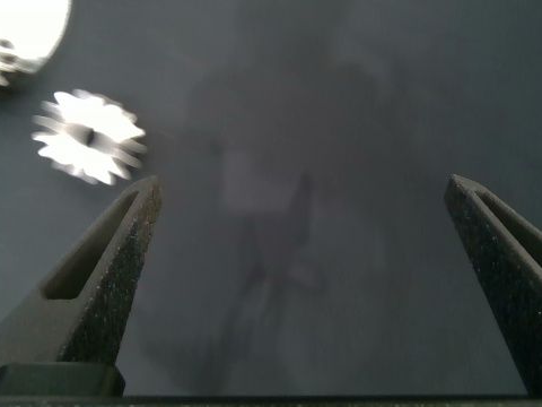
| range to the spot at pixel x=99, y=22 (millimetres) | 220 |
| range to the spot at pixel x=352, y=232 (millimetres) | 281 |
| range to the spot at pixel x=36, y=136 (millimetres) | 224 |
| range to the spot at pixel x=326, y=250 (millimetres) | 279 |
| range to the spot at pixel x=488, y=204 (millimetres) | 108 |
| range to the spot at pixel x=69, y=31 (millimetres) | 218 |
